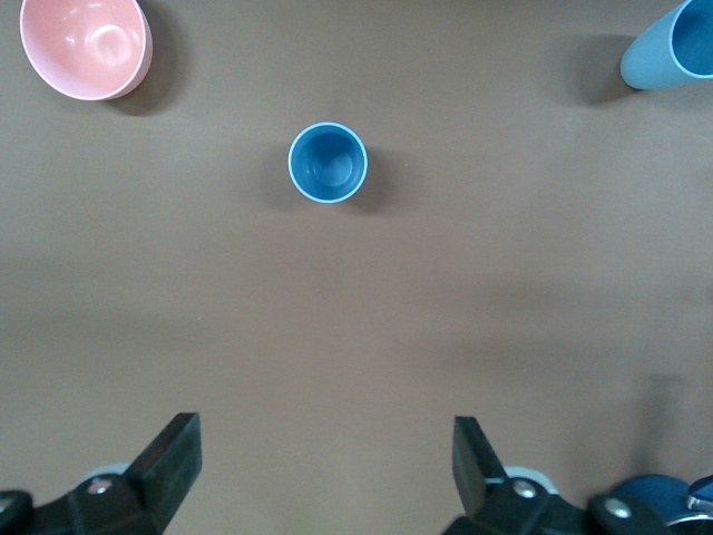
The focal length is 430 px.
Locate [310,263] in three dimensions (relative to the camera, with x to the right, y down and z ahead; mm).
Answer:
(-63, -7, 558)

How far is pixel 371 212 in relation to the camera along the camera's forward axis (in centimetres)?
54.3

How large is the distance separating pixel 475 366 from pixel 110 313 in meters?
0.50

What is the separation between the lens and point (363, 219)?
21.44 inches

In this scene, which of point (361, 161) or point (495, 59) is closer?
point (361, 161)

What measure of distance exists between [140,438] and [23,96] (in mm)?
476

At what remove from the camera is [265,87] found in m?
0.52

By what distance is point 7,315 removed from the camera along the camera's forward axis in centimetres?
58.5

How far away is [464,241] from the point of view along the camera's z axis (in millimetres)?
546

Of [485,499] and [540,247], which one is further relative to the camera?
[540,247]

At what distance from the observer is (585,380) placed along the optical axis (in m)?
0.58

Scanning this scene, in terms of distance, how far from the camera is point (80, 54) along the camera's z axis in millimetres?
499

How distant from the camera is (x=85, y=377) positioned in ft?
1.97

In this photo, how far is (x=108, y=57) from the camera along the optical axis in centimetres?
50.4

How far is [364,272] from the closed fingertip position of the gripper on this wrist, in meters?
0.40

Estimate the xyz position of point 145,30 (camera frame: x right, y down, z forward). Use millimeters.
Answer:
(-228, -255, 455)

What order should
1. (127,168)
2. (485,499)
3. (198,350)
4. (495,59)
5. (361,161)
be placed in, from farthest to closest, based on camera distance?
(198,350) > (127,168) > (495,59) > (361,161) > (485,499)

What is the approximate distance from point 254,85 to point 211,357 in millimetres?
358

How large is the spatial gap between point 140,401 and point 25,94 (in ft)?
1.39

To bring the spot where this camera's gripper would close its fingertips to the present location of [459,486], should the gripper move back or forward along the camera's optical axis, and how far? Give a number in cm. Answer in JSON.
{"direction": "back", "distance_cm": 2.5}

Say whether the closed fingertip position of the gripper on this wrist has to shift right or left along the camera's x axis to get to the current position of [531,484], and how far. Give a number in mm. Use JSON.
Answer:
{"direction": "right", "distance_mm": 53}

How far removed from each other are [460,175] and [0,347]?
0.67 metres

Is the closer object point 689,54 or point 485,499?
point 485,499

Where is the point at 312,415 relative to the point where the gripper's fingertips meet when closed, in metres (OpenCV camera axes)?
(-0.055, 0.144, 0.437)

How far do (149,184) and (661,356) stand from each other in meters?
0.70

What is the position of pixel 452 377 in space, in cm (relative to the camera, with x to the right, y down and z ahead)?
(12.7, 14.6, 58.3)

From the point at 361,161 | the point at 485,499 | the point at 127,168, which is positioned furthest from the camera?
the point at 127,168
